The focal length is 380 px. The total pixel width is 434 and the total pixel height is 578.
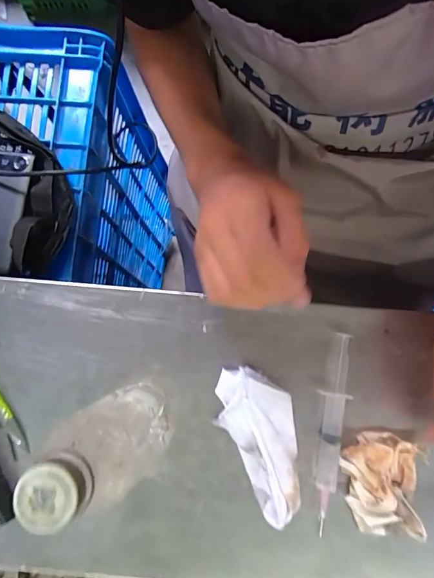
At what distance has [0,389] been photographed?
0.342 metres

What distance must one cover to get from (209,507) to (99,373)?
0.150 m

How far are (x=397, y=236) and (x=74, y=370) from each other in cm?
37.7

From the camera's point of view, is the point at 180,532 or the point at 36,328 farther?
the point at 36,328

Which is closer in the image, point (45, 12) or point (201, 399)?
point (201, 399)

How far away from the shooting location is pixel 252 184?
0.872 feet

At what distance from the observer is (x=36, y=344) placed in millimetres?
352

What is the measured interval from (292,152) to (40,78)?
0.356m

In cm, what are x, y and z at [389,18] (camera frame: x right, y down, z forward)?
(9.7, -15.1, 21.4)

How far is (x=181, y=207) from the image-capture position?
1.641 ft

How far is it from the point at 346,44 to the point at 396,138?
182 millimetres

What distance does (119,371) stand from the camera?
345 millimetres

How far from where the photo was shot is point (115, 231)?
629 mm

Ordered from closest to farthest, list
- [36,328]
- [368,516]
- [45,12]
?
[368,516], [36,328], [45,12]

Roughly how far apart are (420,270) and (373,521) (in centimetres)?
29.8

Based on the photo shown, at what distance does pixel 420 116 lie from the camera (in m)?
0.362

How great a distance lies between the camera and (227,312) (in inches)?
13.87

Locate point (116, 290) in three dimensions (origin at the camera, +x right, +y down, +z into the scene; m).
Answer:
(-0.092, 0.001, 0.348)

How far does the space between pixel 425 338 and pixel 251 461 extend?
0.627 feet

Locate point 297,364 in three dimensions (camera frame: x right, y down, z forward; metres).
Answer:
(0.073, 0.069, 0.349)

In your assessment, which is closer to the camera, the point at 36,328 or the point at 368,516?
the point at 368,516

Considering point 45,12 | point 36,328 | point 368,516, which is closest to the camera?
point 368,516

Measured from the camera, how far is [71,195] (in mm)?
474
